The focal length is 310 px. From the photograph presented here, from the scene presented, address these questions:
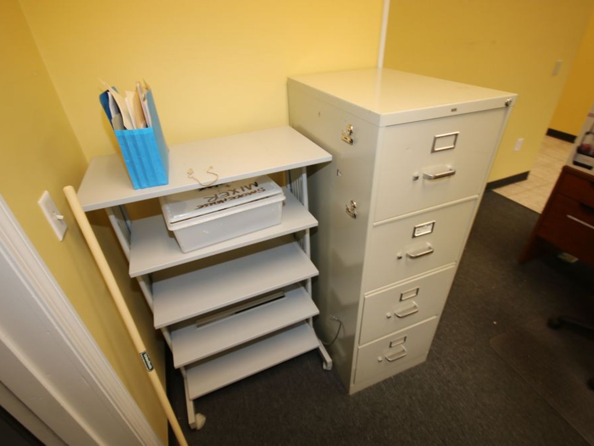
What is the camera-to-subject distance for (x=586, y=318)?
65.5 inches

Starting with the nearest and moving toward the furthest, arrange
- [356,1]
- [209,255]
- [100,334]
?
1. [100,334]
2. [209,255]
3. [356,1]

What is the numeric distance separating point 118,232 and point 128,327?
0.33 meters

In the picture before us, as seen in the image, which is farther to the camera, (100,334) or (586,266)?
(586,266)

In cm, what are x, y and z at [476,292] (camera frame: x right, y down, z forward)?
(110, 42, 187)

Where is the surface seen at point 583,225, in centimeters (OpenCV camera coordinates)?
(155, 1, 164)

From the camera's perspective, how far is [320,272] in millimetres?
1427

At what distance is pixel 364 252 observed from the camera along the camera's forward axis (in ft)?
3.26

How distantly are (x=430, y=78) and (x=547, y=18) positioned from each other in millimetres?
1825

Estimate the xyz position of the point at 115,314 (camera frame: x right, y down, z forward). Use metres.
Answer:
(-0.59, 0.30, 1.02)

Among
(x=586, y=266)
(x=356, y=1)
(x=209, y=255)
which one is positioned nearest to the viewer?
(x=209, y=255)

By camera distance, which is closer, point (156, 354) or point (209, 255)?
point (209, 255)

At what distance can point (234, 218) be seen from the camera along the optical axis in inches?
40.3

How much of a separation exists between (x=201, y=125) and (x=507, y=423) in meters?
1.74

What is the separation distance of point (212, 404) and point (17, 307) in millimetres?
1040

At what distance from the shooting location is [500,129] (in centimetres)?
93

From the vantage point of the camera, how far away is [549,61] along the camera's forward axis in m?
2.29

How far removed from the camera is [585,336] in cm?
158

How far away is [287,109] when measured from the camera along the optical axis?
1.33m

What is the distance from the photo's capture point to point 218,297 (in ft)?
3.77

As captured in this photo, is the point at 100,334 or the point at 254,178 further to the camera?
the point at 254,178

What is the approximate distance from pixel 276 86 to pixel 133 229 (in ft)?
2.57

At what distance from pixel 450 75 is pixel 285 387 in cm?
210
